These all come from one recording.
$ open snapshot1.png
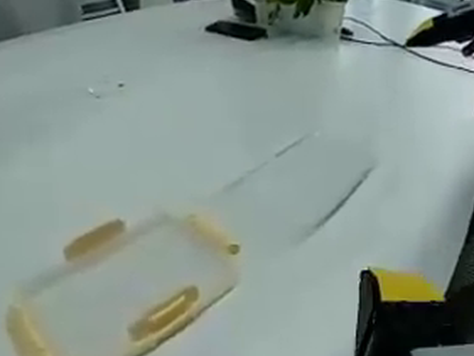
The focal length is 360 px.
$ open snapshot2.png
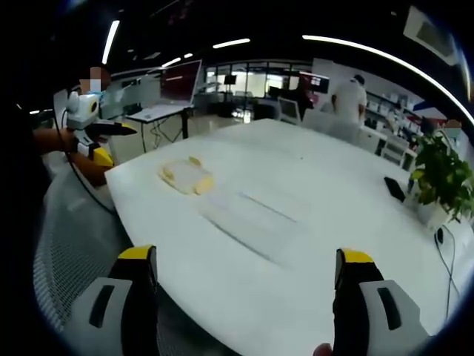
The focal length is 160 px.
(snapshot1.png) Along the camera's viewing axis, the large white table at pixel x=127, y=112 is 20.9 inches out.
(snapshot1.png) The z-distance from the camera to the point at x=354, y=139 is 19.6 inches.
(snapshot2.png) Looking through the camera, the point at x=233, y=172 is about 18.0 inches away.
